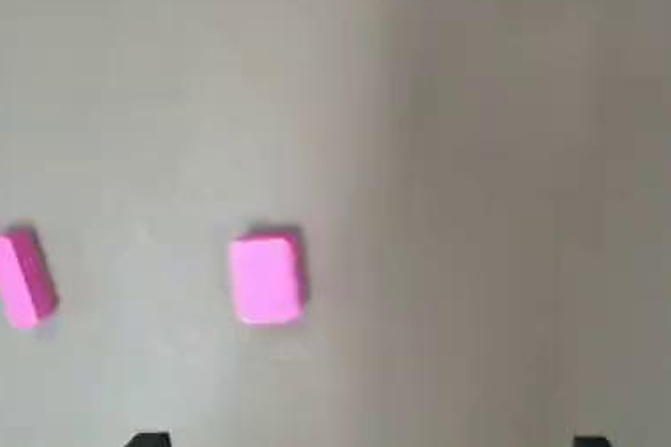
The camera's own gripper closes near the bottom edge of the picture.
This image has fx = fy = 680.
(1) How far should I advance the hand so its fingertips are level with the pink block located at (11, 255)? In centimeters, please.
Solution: Estimated 10.9 cm.
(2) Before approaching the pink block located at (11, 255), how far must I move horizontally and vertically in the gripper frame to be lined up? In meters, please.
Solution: Move the gripper 0.150 m to the left and 0.025 m up.
